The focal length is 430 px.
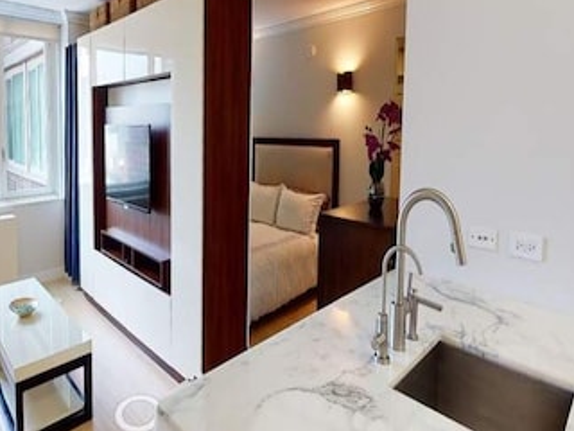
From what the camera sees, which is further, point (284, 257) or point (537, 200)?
point (284, 257)

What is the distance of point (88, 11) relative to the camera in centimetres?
367

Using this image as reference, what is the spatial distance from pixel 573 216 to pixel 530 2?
712 mm

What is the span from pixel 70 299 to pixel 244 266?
2.04 meters

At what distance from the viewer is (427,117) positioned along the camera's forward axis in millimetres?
1870

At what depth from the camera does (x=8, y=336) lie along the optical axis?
6.94ft

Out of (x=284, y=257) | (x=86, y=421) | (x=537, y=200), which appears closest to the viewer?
(x=537, y=200)

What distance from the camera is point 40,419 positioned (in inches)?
83.5

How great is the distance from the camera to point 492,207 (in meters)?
1.79

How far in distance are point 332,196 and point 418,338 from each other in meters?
2.89

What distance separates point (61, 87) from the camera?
3.82 meters

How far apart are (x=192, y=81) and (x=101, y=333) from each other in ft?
6.85

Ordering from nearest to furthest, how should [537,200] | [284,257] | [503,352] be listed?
[503,352]
[537,200]
[284,257]

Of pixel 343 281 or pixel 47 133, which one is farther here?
pixel 47 133

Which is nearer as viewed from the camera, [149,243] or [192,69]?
[192,69]

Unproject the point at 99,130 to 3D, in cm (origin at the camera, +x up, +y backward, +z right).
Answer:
(75, -347, -166)

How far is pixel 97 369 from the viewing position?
271cm

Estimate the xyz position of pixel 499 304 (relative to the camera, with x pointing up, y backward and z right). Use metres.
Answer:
(-0.29, -1.73, 0.68)

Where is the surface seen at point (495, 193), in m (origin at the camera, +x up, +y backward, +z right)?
(0.09, -1.77, 0.70)

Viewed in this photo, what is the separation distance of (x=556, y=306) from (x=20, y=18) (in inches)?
169

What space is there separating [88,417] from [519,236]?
7.14ft

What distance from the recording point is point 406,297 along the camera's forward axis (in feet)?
4.46

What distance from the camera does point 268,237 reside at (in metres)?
3.74
